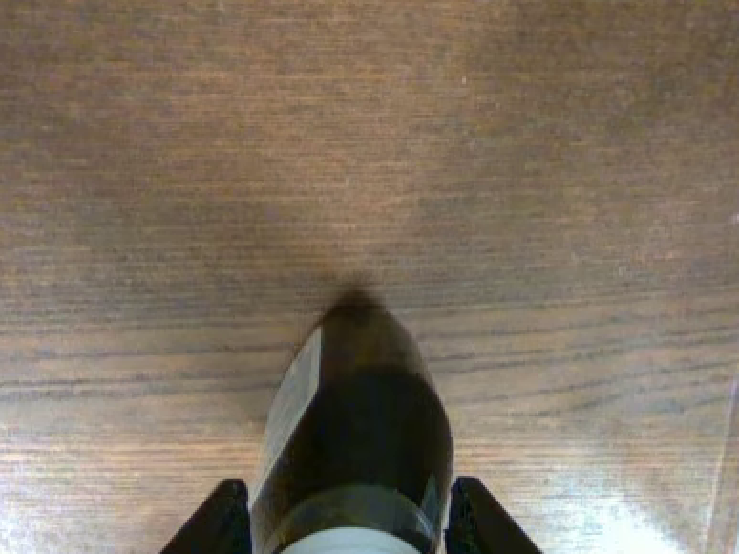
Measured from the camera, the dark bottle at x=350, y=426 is 0.109 m away.
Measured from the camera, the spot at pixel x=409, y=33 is 0.163 m away.
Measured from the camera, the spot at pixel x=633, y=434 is 0.190 m away.
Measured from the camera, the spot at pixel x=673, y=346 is 0.185 m away.
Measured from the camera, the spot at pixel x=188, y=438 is 0.178 m away.
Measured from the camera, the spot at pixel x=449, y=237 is 0.174 m away.
